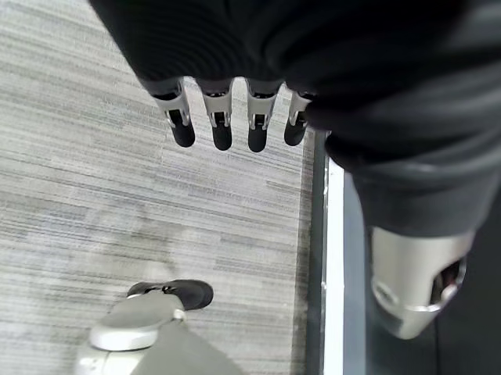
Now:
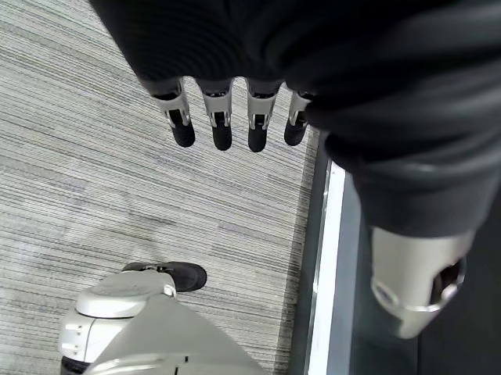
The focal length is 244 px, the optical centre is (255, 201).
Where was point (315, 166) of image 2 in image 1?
[313, 168]
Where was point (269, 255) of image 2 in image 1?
[275, 263]
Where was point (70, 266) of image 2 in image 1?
[77, 295]
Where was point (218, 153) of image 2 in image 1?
[215, 166]
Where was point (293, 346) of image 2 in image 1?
[308, 355]
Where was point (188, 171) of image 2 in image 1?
[185, 187]
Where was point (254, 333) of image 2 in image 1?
[266, 344]
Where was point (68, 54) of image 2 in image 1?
[58, 85]
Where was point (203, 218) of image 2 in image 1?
[205, 232]
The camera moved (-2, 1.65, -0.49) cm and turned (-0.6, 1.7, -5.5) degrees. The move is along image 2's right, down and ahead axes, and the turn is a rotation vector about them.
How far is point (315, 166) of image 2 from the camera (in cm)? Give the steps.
Match in image 1: (313, 168)
Lens distortion: small
With the camera's turn undone = (313, 168) rotated by (0.6, -1.7, 5.5) degrees = (308, 171)
Disparity in x = 308 − 315 = -7 px, too small to triangulate
Depth by eye ≈ 79.5 cm
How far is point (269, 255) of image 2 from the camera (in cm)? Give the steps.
Match in image 1: (275, 263)
Lens distortion: small
With the camera's turn undone = (275, 263) rotated by (0.6, -1.7, 5.5) degrees = (262, 261)
Disparity in x = 262 − 269 = -7 px, too small to triangulate
Depth by eye ≈ 67.8 cm
